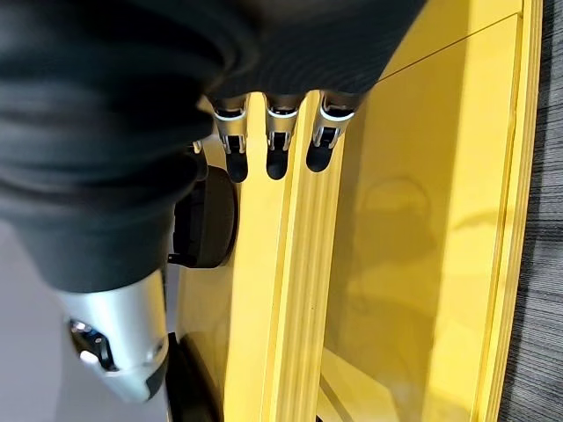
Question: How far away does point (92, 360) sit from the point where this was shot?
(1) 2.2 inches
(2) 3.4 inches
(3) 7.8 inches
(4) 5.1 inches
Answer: 2

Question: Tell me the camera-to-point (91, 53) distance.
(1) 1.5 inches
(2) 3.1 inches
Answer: 1

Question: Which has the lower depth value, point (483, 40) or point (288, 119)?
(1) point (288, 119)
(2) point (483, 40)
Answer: 1

